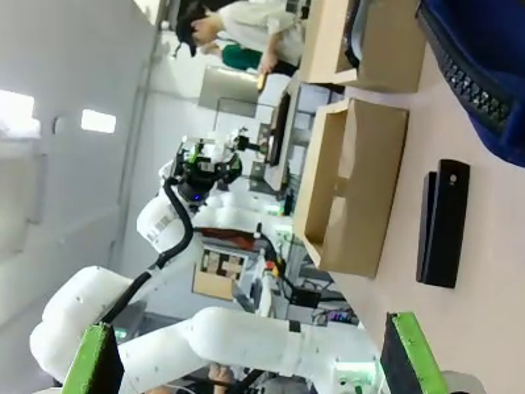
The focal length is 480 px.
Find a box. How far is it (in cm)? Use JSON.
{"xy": [348, 185], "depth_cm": 62.8}
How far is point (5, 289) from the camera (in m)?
3.287
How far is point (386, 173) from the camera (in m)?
0.626
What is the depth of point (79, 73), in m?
3.851
